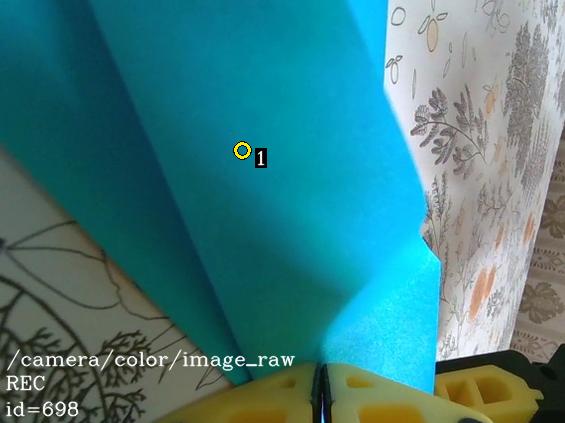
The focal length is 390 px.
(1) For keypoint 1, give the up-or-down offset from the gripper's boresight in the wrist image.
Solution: Up: 6 centimetres.
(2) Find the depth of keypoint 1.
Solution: 6 centimetres.
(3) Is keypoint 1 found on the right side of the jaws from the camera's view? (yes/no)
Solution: No.
